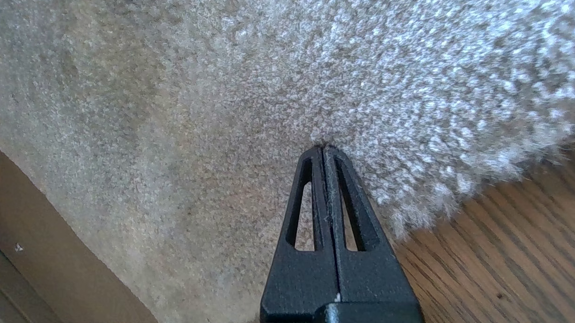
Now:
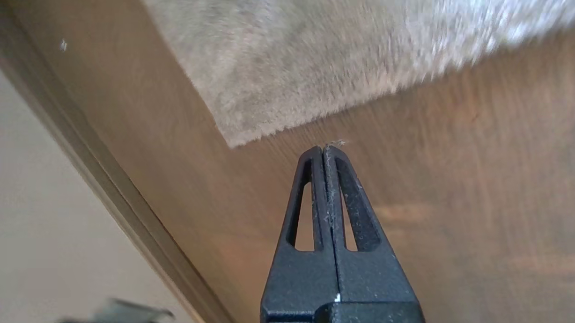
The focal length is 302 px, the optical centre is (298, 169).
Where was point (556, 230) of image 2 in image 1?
out of view
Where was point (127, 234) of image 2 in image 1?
out of view
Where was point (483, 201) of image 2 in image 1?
out of view
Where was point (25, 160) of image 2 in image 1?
out of view
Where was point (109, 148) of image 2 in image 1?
out of view
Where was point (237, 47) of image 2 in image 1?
[135, 234]
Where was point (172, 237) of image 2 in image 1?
out of view
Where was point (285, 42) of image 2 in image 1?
[176, 224]
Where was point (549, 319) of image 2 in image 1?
out of view
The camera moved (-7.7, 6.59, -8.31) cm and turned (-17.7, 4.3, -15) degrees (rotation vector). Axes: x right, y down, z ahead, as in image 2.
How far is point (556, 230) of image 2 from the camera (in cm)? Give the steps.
In image 1: out of view, so can't triangulate
Estimated depth: about 22.7 cm
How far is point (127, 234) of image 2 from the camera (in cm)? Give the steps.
In image 1: out of view, so can't triangulate
Estimated depth: about 65.4 cm
